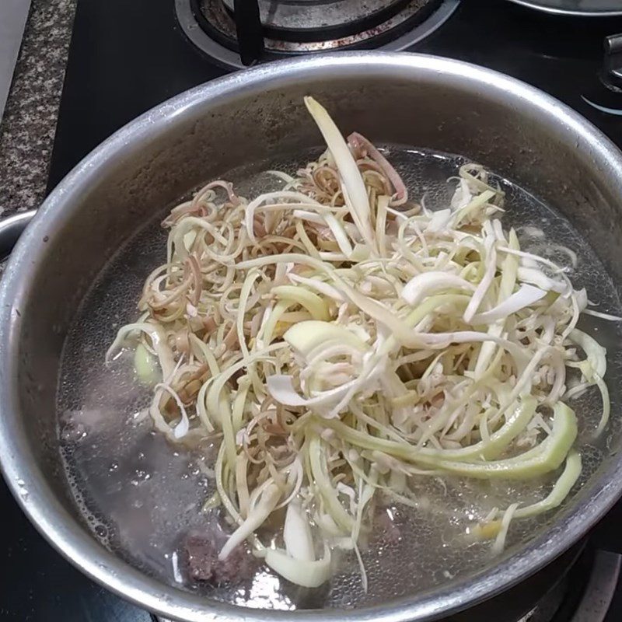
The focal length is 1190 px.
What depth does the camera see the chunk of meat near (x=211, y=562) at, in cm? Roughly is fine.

45 cm

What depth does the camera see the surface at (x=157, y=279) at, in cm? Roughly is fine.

52 cm

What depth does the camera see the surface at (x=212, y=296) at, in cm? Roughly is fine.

50 cm

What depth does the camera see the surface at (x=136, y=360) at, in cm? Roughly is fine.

50 cm

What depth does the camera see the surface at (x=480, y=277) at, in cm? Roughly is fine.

47 cm

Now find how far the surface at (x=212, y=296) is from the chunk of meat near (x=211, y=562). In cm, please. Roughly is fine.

11 cm

